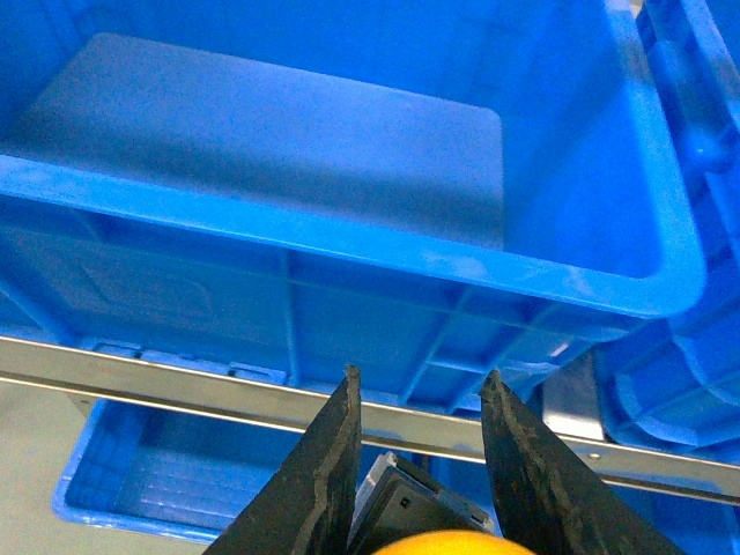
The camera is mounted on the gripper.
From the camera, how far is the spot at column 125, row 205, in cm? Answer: approximately 14.3 centimeters
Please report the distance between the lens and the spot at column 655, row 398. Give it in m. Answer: approximately 0.254 meters
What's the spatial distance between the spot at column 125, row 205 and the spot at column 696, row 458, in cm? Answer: approximately 32.6 centimeters
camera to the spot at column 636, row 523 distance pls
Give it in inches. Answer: approximately 2.5 inches
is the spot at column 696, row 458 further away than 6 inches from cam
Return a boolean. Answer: true
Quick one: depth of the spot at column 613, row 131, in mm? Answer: approximately 224 millimeters
